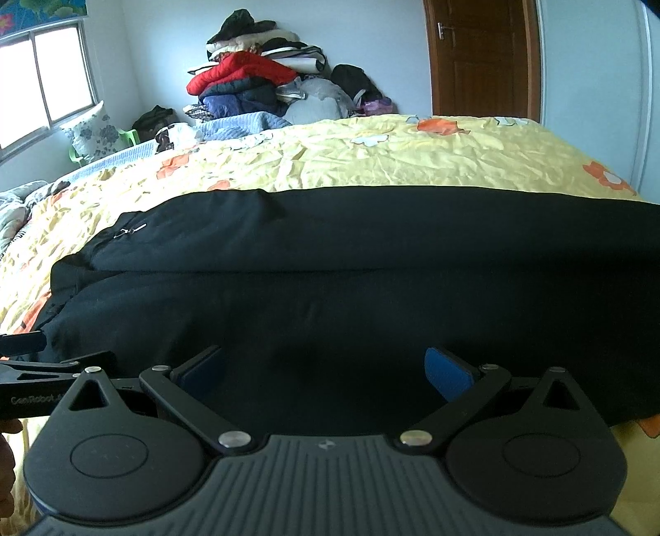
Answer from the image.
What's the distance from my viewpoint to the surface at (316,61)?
about 1.69 m
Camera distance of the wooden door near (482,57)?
about 1.63 m
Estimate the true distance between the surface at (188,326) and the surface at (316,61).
about 2.10 m
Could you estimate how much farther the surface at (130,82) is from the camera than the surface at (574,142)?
about 1.29 m
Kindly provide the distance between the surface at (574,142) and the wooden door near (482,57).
about 1.42 m
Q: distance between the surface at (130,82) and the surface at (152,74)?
about 0.24 m
